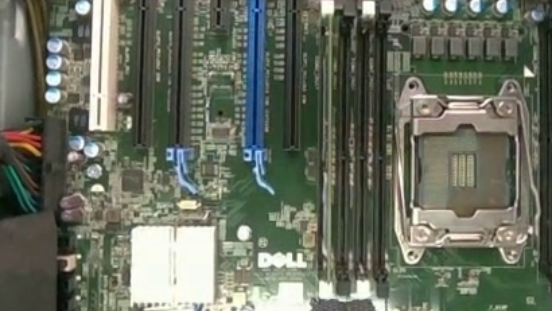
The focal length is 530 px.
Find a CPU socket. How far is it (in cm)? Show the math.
Location: (463, 179)
Opposite edges: (467, 96), (467, 247)
Apparent size = 247 - 96 = 151 px
Actual size ≈ 8.3 cm
Depth = focal length * actual size / apparent size = 530 * 8.3 / 151 = 29.1 cm
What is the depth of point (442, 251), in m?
0.295
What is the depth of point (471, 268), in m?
0.296
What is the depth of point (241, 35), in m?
0.296
